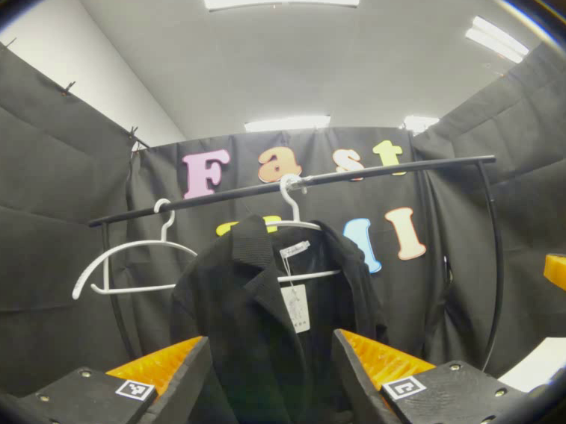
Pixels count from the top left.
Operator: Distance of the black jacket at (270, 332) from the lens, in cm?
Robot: 26.8 cm
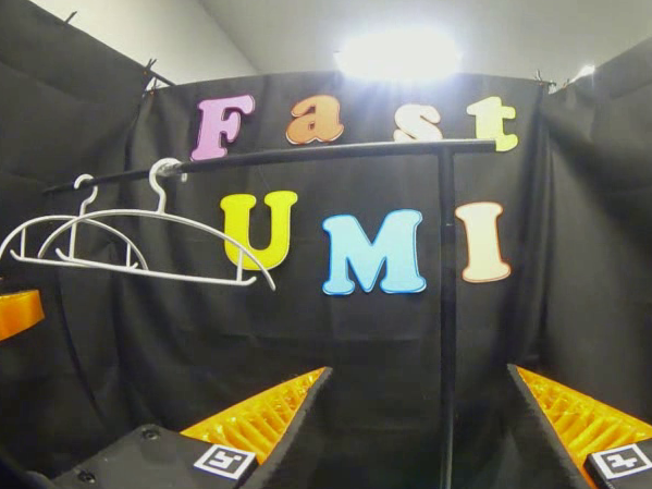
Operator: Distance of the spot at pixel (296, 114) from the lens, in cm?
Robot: 130.3 cm
